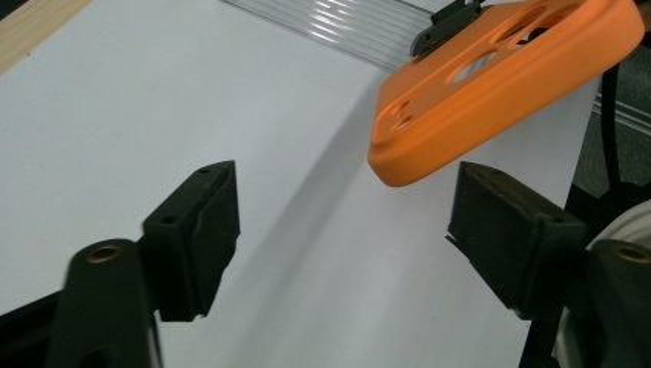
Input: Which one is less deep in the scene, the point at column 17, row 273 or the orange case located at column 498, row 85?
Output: The orange case located at column 498, row 85
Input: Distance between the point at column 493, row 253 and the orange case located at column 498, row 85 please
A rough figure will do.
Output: Approximately 4 cm
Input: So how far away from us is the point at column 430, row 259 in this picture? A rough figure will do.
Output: Approximately 25 cm
